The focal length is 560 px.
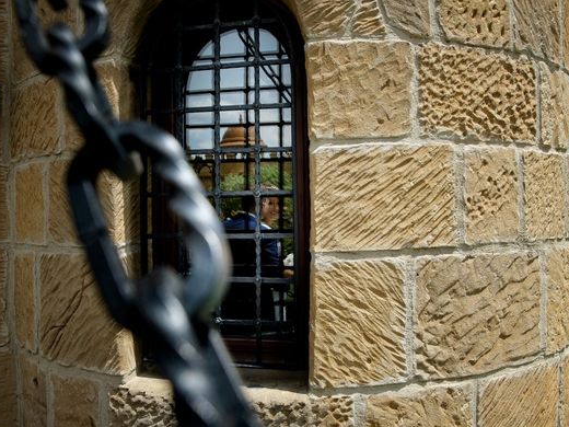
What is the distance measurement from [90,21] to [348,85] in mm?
1267

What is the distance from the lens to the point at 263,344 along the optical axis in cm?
200

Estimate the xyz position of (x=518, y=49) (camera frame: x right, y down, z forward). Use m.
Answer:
(0.80, -0.56, 1.96)

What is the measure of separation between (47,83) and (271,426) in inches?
56.1

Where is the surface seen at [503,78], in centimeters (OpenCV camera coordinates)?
(74, -46, 192)

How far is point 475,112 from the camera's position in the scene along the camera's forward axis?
73.0 inches

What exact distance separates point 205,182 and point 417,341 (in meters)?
1.33

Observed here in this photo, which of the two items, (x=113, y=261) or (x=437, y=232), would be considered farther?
(x=437, y=232)

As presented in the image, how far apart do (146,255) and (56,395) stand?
60cm

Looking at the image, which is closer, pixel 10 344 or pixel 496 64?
pixel 496 64

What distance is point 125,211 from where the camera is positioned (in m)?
1.90

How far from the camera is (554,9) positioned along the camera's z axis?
6.96ft

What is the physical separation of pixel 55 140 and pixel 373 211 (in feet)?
3.79

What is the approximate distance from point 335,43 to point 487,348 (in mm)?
1093

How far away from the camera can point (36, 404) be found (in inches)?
84.3

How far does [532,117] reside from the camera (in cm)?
202

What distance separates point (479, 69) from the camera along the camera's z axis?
1860 millimetres

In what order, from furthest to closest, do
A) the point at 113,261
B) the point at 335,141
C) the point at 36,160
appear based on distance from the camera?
the point at 36,160 > the point at 335,141 > the point at 113,261

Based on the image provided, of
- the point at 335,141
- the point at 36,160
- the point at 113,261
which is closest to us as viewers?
the point at 113,261

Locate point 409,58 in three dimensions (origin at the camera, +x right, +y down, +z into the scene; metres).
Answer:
(0.39, -0.48, 1.75)

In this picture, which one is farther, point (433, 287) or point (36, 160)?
point (36, 160)

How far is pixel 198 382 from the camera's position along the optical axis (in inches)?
13.0

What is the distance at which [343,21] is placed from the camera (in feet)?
5.62
